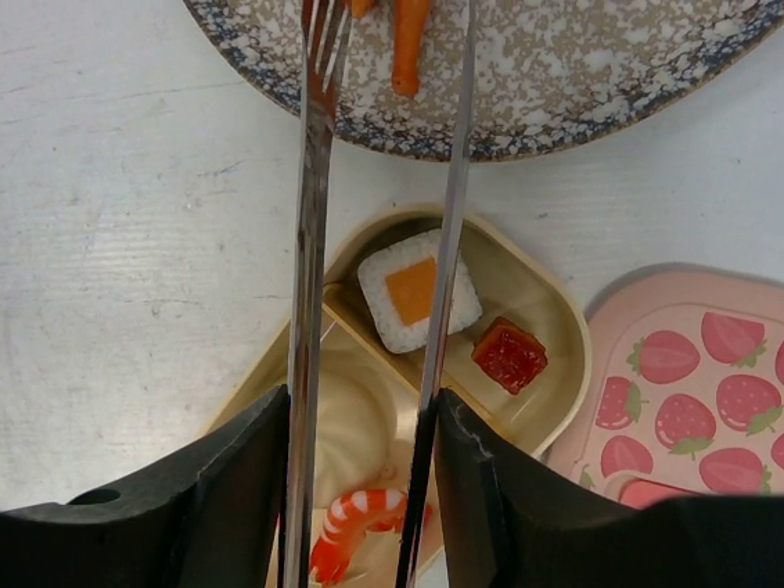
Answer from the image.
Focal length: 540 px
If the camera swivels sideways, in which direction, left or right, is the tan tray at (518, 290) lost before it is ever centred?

Left

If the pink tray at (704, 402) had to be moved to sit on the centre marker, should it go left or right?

Left

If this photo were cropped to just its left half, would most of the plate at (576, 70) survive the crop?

No

